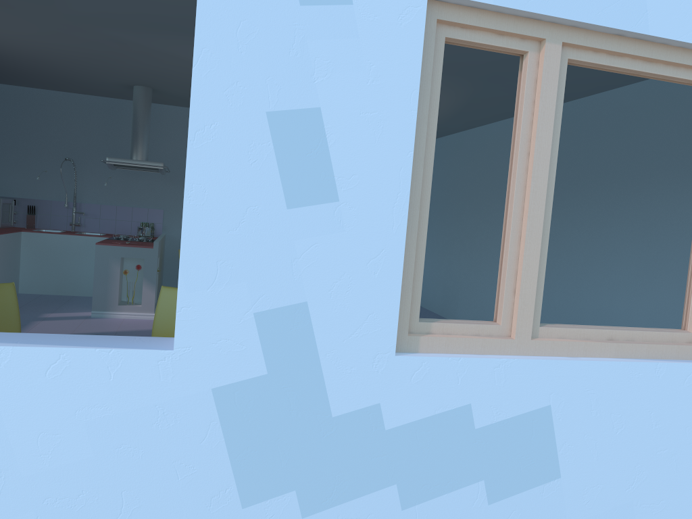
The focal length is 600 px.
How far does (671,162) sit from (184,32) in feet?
12.3

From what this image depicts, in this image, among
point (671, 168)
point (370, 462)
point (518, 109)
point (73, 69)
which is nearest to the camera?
point (370, 462)

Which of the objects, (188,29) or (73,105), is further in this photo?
(73,105)

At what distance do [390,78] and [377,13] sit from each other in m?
0.22

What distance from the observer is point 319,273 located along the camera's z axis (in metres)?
2.03

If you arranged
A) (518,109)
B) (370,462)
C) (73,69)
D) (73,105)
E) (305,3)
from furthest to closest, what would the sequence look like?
(73,105)
(73,69)
(518,109)
(370,462)
(305,3)

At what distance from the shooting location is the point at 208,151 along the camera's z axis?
6.26 feet

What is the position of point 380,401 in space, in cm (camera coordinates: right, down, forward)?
(12, 51, 213)

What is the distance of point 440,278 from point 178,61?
4.49m

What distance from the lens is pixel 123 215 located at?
7.86m

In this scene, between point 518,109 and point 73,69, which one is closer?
point 518,109

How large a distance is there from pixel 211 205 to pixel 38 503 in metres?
1.07

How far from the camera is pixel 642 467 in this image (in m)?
2.44

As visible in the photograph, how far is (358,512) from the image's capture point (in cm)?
214

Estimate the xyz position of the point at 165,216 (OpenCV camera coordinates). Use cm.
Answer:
(-241, -57, 801)

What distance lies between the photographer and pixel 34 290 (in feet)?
23.4

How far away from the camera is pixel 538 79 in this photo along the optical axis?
226 cm

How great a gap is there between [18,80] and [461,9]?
661cm

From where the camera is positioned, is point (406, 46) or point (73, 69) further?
point (73, 69)

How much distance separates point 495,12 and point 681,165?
280cm

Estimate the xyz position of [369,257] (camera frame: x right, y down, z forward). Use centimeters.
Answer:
(8, -1, 207)

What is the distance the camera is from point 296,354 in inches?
80.2

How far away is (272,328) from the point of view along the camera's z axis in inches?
79.1
